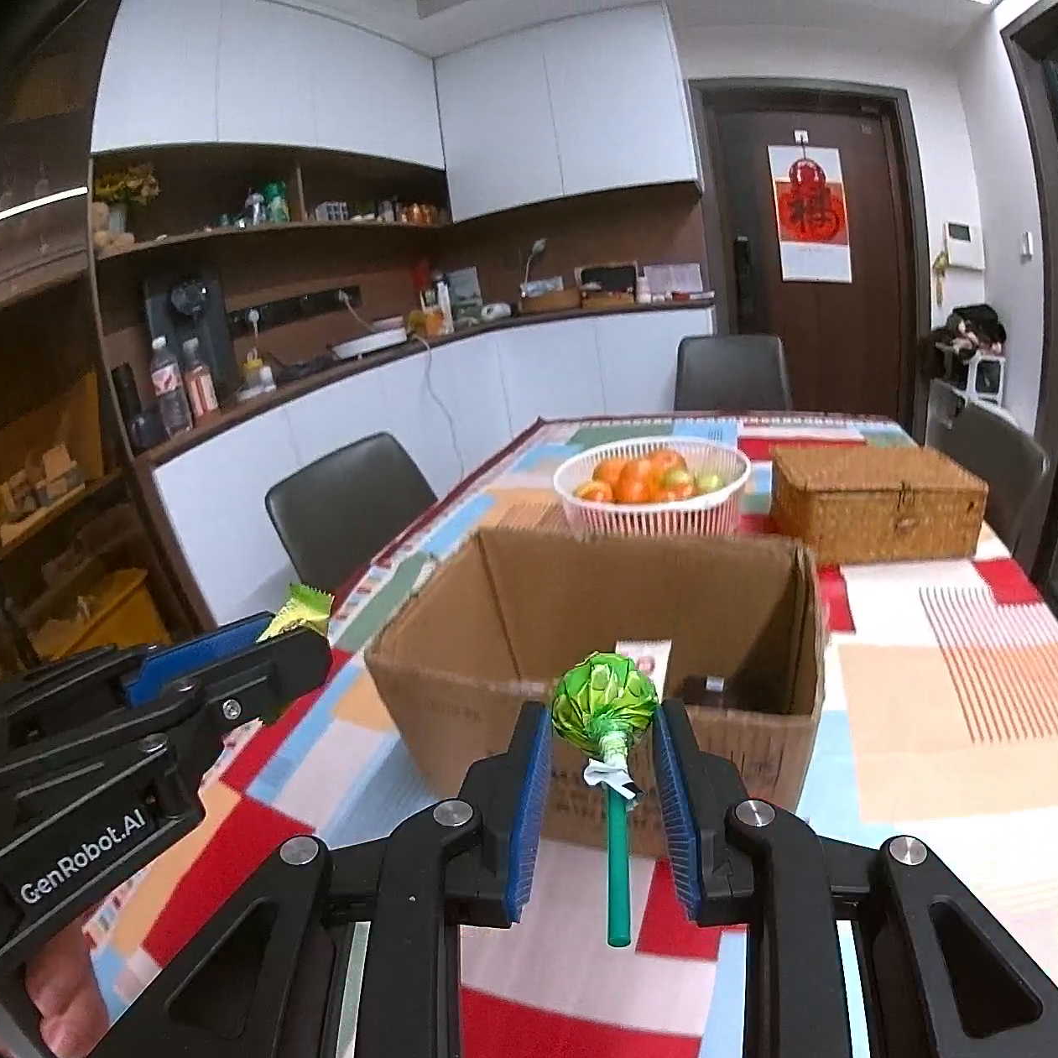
Which is further off, the yellow-green packet at x=307, y=606 or the green candy at x=605, y=704? Answer in a sentence.
Of the yellow-green packet at x=307, y=606 and the green candy at x=605, y=704, the camera is farther from the yellow-green packet.
5.4 centimetres of clearance, enough for the green candy at x=605, y=704? Return a boolean.
True
I need to know which is nearer the camera, the wicker box at x=871, y=503 or the cardboard box at x=517, y=609. Answer in a sentence.
Checking the wicker box at x=871, y=503 against the cardboard box at x=517, y=609, the one with less depth is the cardboard box.
